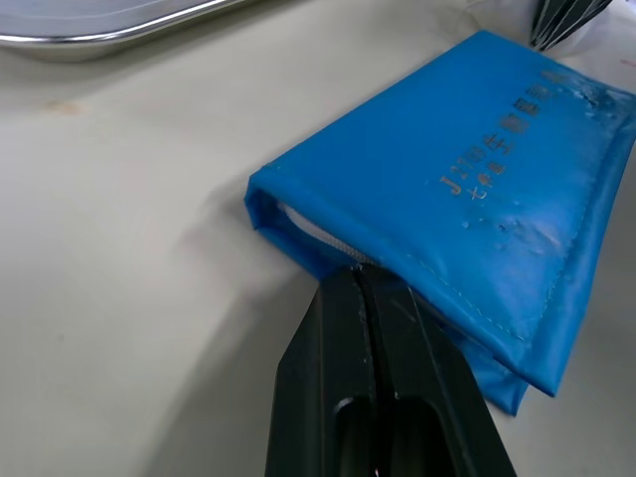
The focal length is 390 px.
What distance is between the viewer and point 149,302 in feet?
0.309

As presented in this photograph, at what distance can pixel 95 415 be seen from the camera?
7.8cm

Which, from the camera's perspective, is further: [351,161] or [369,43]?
[369,43]

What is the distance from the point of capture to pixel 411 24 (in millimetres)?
223

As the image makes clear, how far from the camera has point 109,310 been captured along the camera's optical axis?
0.300 ft

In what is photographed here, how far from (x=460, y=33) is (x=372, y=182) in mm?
177

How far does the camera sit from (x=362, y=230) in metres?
0.091

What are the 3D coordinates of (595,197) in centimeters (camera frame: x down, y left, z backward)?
(-1.3, -8.4, -11.8)

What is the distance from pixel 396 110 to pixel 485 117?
0.032 meters

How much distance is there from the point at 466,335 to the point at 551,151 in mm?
81

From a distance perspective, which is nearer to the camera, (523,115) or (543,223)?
(543,223)

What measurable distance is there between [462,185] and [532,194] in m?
0.022

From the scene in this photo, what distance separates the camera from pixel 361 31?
20.6 cm

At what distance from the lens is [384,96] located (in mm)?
135

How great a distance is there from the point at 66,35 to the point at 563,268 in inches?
6.67

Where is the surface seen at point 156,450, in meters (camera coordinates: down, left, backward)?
(0.041, 0.032, -0.075)

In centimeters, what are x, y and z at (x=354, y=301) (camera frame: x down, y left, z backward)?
(1.2, -0.6, -7.5)

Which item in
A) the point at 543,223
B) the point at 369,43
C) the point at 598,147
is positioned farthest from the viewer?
the point at 369,43

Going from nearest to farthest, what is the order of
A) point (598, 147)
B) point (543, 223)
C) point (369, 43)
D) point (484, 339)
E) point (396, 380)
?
point (396, 380)
point (484, 339)
point (543, 223)
point (598, 147)
point (369, 43)

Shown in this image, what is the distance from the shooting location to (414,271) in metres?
0.086

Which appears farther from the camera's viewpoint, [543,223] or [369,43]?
[369,43]

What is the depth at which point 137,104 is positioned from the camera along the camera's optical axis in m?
0.136

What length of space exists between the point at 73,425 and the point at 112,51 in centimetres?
12.8
